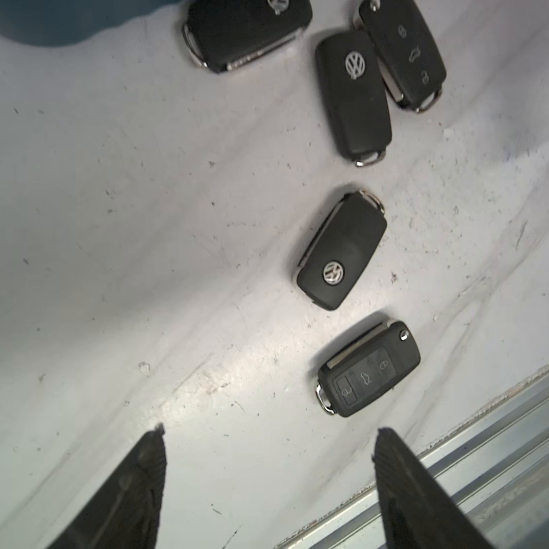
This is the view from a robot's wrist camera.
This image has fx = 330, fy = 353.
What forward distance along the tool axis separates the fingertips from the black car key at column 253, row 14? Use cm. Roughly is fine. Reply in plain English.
The black car key at column 253, row 14 lies ahead of the gripper tips, along the gripper axis, by 13 centimeters.
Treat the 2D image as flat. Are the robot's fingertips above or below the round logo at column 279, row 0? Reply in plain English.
In the 2D image, the robot's fingertips are below the round logo at column 279, row 0.
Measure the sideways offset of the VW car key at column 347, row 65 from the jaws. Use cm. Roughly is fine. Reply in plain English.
The arm's lateral step to align the jaws with the VW car key at column 347, row 65 is 5 centimeters right.
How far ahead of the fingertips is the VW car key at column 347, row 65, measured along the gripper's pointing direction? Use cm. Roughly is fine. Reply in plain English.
Only counting the approach direction, the VW car key at column 347, row 65 is forward of the fingertip plane by 14 centimeters.
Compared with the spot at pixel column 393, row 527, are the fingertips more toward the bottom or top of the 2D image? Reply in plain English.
The fingertips are nearer the top of the 2D image than the spot at pixel column 393, row 527.
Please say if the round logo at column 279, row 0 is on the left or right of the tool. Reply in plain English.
Compared with the jaws, the round logo at column 279, row 0 is off to the right.
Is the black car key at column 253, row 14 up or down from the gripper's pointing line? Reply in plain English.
In the gripper's own frame, the vertical direction toward the black car key at column 253, row 14 is up.
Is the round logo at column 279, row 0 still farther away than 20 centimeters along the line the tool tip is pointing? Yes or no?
No.
